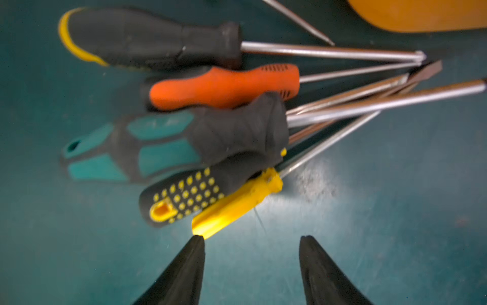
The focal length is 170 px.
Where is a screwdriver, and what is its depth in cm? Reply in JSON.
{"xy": [110, 36], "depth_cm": 7.9}
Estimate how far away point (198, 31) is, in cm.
8.5
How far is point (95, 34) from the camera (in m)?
0.078
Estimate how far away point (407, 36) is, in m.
0.099
